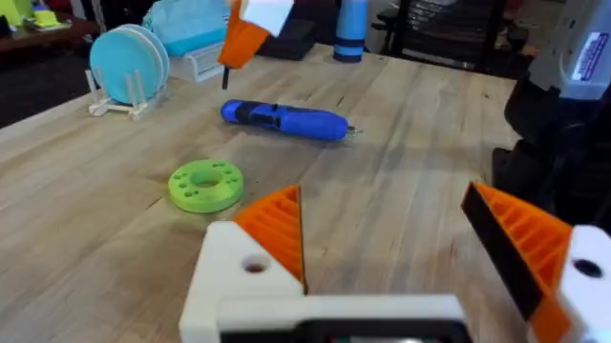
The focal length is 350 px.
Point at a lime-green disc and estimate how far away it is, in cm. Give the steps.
Position in the image: (206, 181)
Endpoints: (169, 186), (242, 186)
Apparent size = 242 - 169 = 73 px
True size ≈ 8.7 cm
Distance = focal length · true size / apparent size = 350 · 8.7 / 73 = 41.7 cm
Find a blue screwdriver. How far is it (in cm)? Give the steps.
Position in the image: (317, 124)
Endpoints: (220, 108), (358, 131)
Apparent size = √((358 - 220)² + (131 - 108)²) = 140 px
True size ≈ 22.9 cm
Distance = focal length · true size / apparent size = 350 · 22.9 / 140 = 57.2 cm
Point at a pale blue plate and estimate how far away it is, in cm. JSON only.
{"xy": [121, 55], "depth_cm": 57.0}
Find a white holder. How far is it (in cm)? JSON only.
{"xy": [102, 105], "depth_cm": 58.5}
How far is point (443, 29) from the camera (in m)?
1.703
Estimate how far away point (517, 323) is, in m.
0.320
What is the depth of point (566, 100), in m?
0.360
